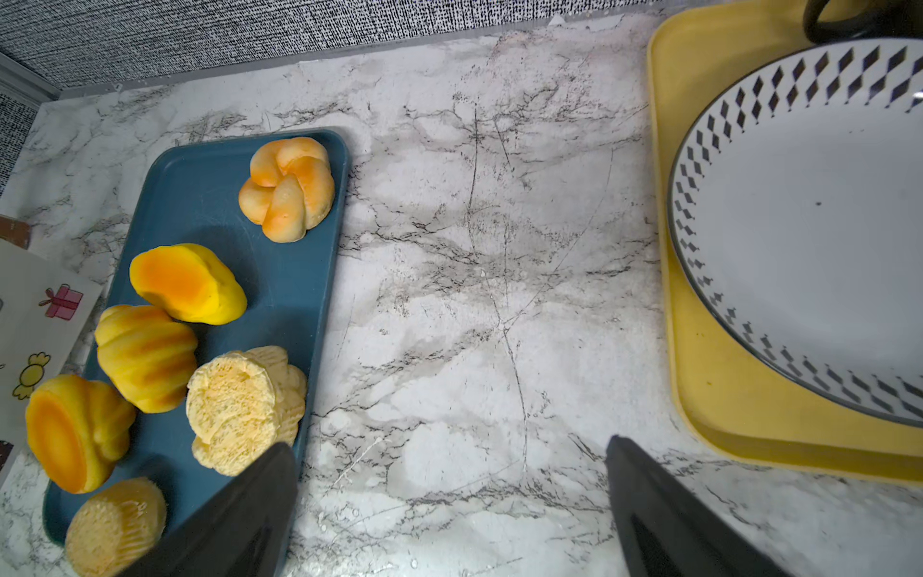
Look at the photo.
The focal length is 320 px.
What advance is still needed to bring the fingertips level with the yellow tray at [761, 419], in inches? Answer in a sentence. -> The forward distance from the fingertips along the gripper's pointing direction to the yellow tray at [761, 419] is 3.1 in.
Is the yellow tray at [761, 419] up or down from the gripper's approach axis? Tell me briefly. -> Move down.
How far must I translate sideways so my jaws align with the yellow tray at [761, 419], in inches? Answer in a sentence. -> Compared with the fingertips, the yellow tray at [761, 419] sits off to the side by 7.3 in right.
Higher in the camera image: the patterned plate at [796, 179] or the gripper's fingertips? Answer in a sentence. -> The patterned plate at [796, 179] is higher in the camera image.
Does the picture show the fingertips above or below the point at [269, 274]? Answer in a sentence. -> In the picture, the fingertips are below the point at [269, 274].
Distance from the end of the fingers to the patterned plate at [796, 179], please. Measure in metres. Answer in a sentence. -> From the fingertips, the distance to the patterned plate at [796, 179] comes to 0.283 m.
